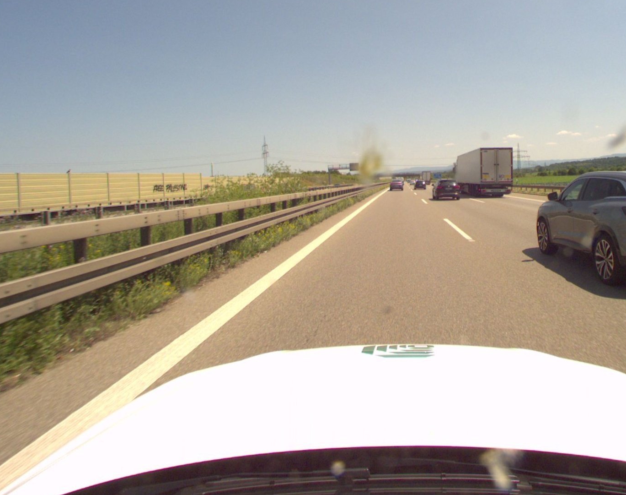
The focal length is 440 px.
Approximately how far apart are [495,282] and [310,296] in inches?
106

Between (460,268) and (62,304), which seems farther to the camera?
(460,268)

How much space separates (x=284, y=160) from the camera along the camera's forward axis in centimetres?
1642

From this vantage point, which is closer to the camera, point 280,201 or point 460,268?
point 460,268

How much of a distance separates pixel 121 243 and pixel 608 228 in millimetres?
7072

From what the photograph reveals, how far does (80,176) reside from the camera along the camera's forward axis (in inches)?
1697

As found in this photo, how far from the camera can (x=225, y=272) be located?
8112 mm

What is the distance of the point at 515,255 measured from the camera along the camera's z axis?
834 centimetres

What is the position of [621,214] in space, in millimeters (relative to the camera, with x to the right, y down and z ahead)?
(4069, -377, 5249)

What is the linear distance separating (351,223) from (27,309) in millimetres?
12673

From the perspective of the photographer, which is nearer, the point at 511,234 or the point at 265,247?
the point at 265,247

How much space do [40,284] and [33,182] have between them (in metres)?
38.8

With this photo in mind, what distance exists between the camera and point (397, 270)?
25.0ft

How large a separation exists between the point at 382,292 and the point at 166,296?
8.88 feet

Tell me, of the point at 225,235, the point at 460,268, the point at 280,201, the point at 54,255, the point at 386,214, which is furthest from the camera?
the point at 386,214

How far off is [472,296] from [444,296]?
0.37 metres

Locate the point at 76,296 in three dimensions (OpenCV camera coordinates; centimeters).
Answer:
(-227, 43, 504)

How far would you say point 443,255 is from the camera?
28.7 feet

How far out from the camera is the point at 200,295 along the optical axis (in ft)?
22.1

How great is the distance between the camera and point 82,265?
560cm

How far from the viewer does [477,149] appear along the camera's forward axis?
33.9 m

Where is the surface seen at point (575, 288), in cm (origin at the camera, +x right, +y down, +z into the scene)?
(359, 59, 569)

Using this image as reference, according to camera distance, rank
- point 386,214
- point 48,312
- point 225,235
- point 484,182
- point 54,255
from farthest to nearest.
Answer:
point 484,182 → point 386,214 → point 225,235 → point 54,255 → point 48,312
